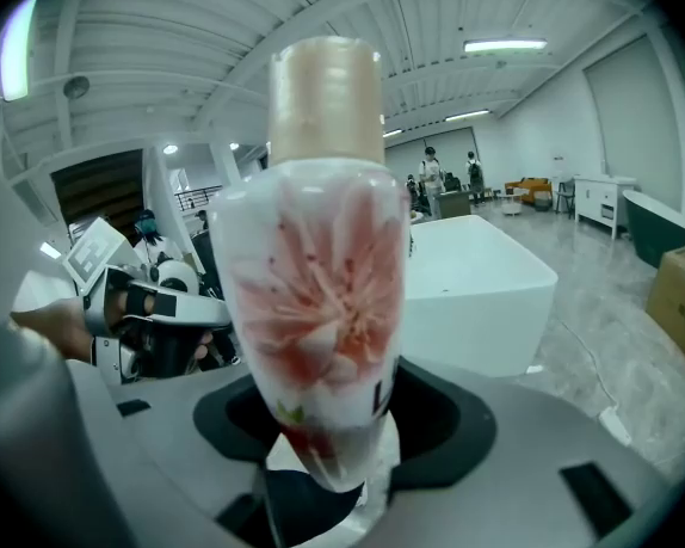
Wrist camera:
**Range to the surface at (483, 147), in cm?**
roughly 388.2 centimeters

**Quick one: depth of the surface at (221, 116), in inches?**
roughly 72.5 inches

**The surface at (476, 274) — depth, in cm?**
roughly 73.8 centimeters

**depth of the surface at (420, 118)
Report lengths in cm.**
roughly 406.5 centimeters

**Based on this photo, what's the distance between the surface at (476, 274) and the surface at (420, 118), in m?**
roughly 5.937 meters

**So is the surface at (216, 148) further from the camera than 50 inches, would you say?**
yes

